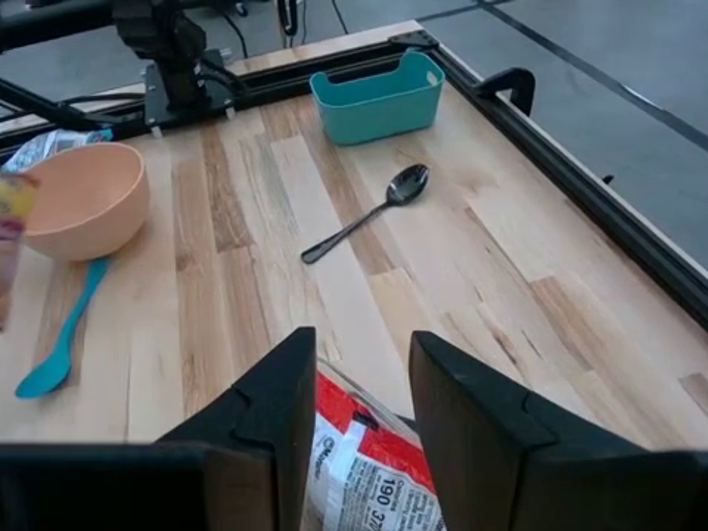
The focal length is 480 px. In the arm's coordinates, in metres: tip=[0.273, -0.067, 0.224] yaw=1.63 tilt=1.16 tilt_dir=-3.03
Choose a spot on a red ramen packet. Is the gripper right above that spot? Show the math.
Red ramen packet: at (370, 488)
Spot straight below the gripper: below the image
Error right in the image ≈ -0.003 m
Error up in the image ≈ 0.015 m
Image right, in the arm's axes = (cos(yaw), sin(yaw)) = (cos(1.63), sin(1.63)) = (-0.059, 0.998)
Image up, in the arm's axes = (-sin(yaw), cos(yaw)) = (-0.998, -0.059)
Move = error right * image right + error up * image up = -0.003 * (-0.059, 0.998) + 0.015 * (-0.998, -0.059) = (-0.015, -0.004) m
Goal = tip + move = (0.273, -0.067) + (-0.015, -0.004) = (0.258, -0.071) m
Length of the move = sqrt((-0.015)^2 + (-0.004)^2) = 0.016 m
Lined up (within 0.02 m)? 0.016 < 0.02, so yes
